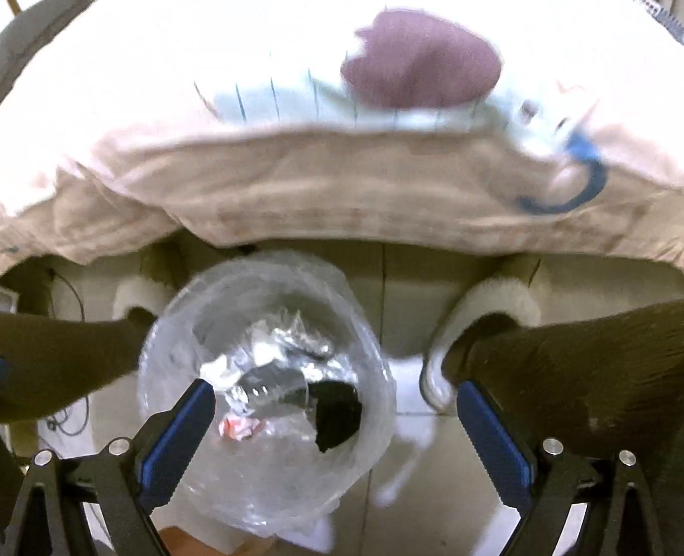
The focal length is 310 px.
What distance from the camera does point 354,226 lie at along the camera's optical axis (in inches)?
5.83

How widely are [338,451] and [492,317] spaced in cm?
23.2

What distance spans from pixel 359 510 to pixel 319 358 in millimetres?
248

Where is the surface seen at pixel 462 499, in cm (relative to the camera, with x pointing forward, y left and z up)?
(34.9, -18.4, -32.4)

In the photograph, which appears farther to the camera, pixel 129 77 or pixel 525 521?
pixel 129 77

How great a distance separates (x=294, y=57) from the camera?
73 mm

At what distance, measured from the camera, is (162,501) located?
0.06 metres

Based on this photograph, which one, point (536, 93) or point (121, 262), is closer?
point (536, 93)

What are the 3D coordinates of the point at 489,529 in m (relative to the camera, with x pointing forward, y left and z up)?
(0.323, -0.236, -0.384)

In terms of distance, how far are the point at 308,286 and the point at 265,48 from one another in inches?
9.28

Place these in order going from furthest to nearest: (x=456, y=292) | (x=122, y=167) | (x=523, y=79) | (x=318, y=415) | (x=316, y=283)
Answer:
1. (x=456, y=292)
2. (x=318, y=415)
3. (x=316, y=283)
4. (x=122, y=167)
5. (x=523, y=79)

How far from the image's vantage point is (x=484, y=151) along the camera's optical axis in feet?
0.29

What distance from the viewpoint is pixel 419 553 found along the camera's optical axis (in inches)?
13.16

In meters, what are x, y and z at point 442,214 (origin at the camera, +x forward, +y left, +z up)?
(0.128, -0.043, 0.028)

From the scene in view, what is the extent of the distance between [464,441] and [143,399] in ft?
1.34

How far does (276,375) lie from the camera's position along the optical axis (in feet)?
1.14

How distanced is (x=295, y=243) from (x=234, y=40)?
400mm

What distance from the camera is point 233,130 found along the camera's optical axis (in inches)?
3.36

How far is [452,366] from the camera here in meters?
0.36

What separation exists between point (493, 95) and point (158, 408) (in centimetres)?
35.1

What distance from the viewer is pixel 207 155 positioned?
96 millimetres

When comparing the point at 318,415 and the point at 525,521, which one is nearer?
the point at 525,521

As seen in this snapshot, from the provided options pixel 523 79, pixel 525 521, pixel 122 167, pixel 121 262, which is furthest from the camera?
pixel 121 262
